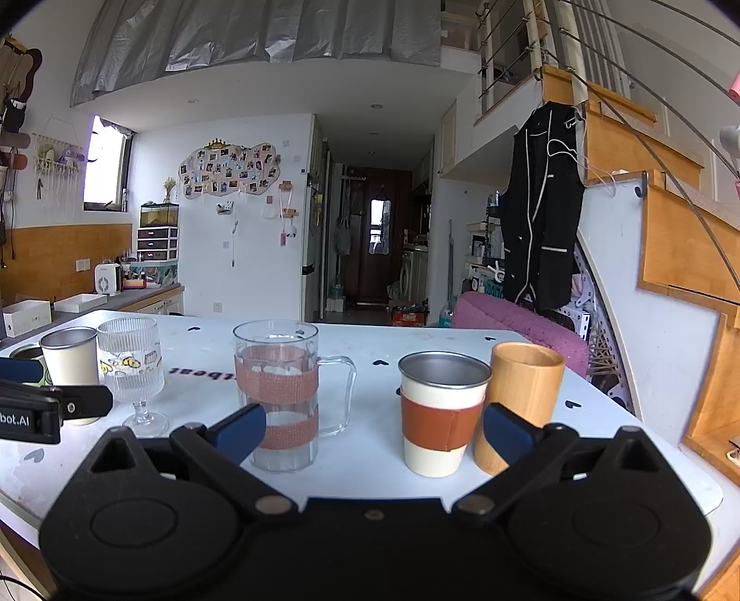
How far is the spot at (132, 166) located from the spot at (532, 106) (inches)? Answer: Best guess: 125in.
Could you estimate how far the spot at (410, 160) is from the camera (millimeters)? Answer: Close to 3814mm.
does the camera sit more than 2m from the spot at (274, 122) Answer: Yep
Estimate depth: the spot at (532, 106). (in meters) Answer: Approximately 0.95m.
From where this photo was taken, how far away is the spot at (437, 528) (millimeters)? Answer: I'd say 50mm.
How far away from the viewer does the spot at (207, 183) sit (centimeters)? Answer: The spot at (207, 183) sits about 243cm away.
